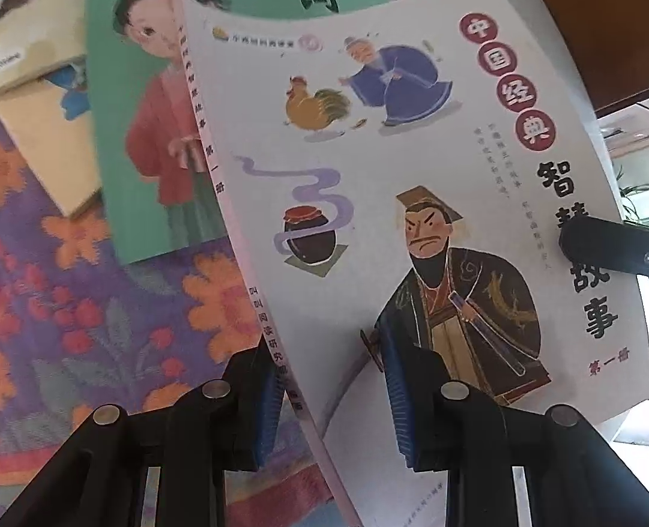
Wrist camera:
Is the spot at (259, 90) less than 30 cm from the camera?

yes

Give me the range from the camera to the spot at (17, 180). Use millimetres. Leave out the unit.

114

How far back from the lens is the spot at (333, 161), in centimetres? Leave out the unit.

13.8

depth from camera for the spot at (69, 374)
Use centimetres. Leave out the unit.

12.0

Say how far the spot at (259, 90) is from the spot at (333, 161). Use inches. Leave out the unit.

1.6

